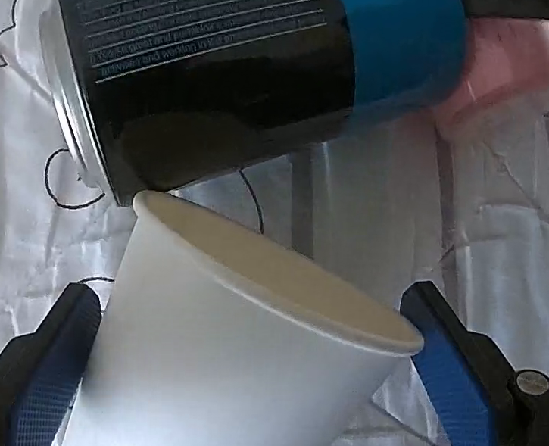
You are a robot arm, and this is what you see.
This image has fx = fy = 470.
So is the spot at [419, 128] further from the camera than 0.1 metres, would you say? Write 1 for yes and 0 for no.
1
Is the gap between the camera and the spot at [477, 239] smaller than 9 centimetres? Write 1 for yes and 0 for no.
0
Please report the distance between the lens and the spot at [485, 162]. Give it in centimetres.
17.9 centimetres
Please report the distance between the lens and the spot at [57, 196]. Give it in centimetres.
13.5 centimetres
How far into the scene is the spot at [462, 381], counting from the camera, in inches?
3.1 inches
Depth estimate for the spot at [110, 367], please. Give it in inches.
3.3 inches
